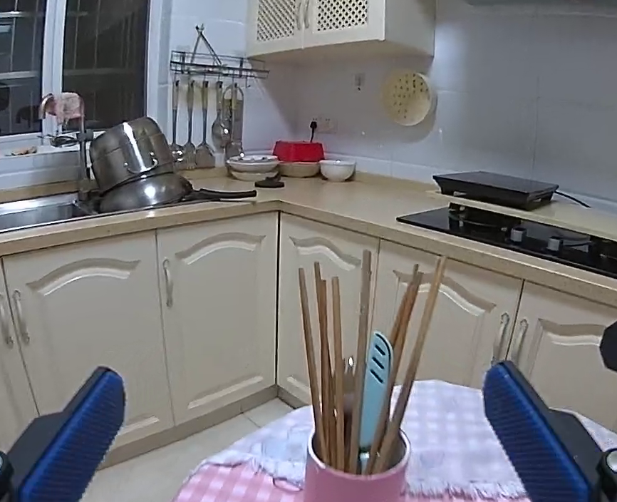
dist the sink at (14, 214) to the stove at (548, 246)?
148.3 centimeters

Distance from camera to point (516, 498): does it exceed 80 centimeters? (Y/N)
N

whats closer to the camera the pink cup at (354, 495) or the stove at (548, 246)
the pink cup

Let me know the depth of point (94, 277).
102.8 centimeters

